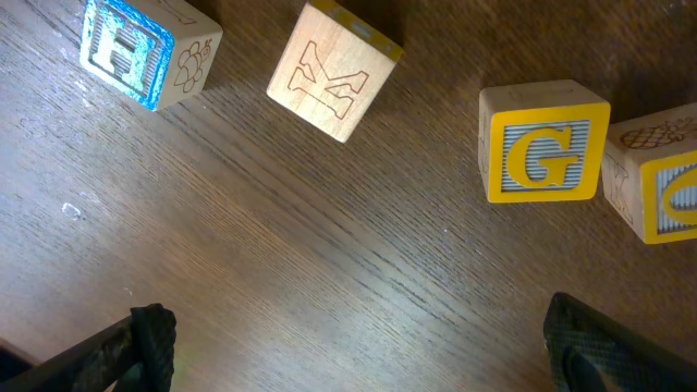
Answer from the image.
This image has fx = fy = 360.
If the picture were rotated 90 degrees to the left, would the plain wooden block at (649, 159) sit below or above the cube at (542, 119)?
1: below 2: above
2: above
To set a cup at the far left of the pair in the image, next to which object should it go, the plain wooden block at (649, 159) or the cube at (542, 119)?
1: the cube 2: the plain wooden block
1: the cube
